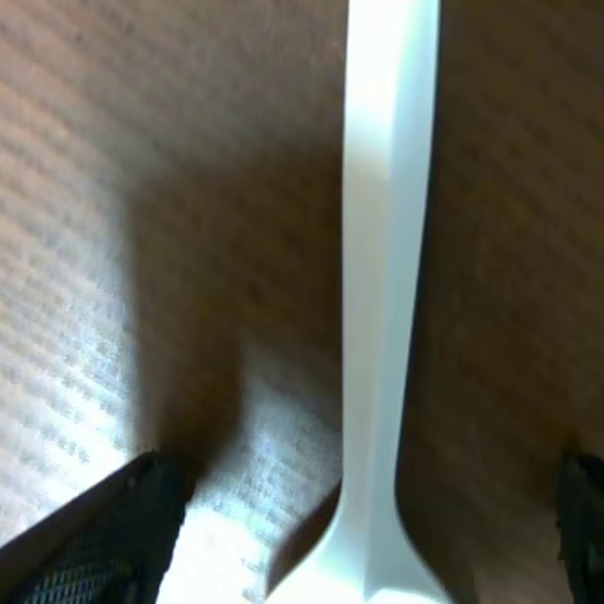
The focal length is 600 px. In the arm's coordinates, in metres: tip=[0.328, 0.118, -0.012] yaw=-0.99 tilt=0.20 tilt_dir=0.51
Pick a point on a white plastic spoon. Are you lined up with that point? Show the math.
White plastic spoon: pixel (363, 566)
Where the gripper would land: (355, 486)
Offset right in the image ≈ 0.001 m
Offset up in the image ≈ -0.013 m
Image right, in the arm's axes = (cos(yaw), sin(yaw)) = (cos(-0.99), sin(-0.99)) = (0.549, -0.836)
Image up, in the arm's axes = (-sin(yaw), cos(yaw)) = (0.836, 0.549)
Move = offset right · image right + offset up · image up = 0.001 · (0.549, -0.836) + (-0.013) · (0.836, 0.549) = (-0.010, -0.008) m
Goal = tip + move = (0.328, 0.118) + (-0.010, -0.008) = (0.318, 0.110) m
Length of the move = √((-0.010)² + (-0.008)²) = 0.013 m
Lined up (within 0.02 m)? 0.013 < 0.02, so yes
